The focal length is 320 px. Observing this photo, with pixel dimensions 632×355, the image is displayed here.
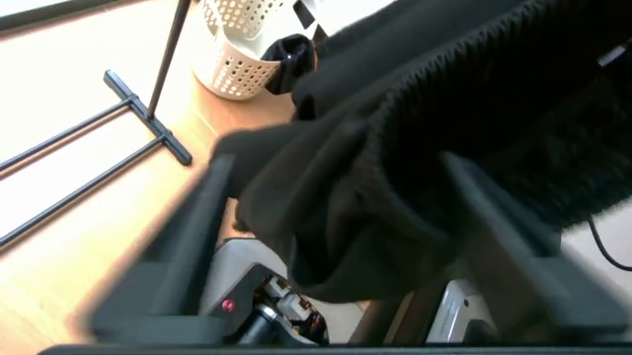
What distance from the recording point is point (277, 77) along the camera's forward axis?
3.944ft

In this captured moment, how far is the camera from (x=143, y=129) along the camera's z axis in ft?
3.507

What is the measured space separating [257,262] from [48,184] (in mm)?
614

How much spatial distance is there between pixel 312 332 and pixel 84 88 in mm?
1052

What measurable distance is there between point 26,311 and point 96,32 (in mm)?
888

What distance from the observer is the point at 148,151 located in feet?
3.466

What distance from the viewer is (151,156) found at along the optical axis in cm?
105.6

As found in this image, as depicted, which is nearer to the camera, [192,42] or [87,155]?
[87,155]

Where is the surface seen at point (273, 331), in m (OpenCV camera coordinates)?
(-0.107, 0.458, 0.925)

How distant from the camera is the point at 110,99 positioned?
1.048 meters

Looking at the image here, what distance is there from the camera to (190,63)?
1250mm

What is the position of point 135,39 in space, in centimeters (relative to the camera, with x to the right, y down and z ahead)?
(-63.3, -48.7, 116.8)

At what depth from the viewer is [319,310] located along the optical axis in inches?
38.32

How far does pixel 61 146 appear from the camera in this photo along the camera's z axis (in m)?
0.931

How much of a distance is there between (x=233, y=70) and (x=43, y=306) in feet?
2.806

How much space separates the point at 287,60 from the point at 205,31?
293mm

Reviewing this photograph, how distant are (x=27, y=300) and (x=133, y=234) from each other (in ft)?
0.902

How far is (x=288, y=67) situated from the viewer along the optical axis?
1170mm

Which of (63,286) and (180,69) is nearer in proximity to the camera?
(63,286)

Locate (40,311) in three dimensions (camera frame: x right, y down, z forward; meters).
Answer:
(-0.668, 0.344, 0.792)
